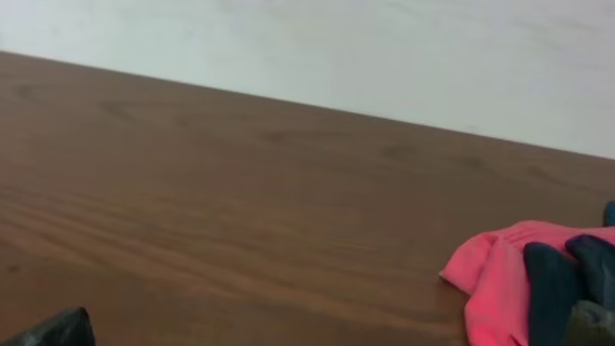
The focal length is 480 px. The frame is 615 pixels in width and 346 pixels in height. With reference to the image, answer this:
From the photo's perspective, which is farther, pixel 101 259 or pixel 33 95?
pixel 33 95

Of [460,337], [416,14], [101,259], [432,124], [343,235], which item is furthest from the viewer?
[432,124]

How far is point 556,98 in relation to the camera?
56.3 centimetres

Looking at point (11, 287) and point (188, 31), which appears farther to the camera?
point (188, 31)

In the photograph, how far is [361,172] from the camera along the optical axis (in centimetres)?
49.4

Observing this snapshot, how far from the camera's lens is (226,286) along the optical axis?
1.109ft

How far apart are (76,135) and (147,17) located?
0.20 metres

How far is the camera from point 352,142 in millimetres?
548

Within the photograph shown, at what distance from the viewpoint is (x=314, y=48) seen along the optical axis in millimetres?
593

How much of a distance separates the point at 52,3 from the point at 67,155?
28.9 centimetres

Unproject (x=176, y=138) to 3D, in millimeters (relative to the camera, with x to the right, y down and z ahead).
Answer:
(-139, -37, 517)

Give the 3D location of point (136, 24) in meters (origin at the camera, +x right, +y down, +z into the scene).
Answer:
(-0.220, -0.192, 0.626)

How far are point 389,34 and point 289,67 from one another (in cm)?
13.2

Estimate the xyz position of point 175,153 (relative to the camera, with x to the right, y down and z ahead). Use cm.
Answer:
(-13.3, -2.0, 48.9)

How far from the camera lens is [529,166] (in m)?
0.54

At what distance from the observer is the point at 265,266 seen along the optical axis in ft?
1.18

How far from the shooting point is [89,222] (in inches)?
15.06

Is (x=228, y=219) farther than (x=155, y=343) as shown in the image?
Yes

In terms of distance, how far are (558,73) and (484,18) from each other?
11.0cm

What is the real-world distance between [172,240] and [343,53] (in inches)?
12.92

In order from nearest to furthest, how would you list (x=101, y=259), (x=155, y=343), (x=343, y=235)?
(x=155, y=343)
(x=101, y=259)
(x=343, y=235)

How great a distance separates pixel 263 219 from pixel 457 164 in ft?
0.79

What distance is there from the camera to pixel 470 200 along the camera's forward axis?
46.6 centimetres
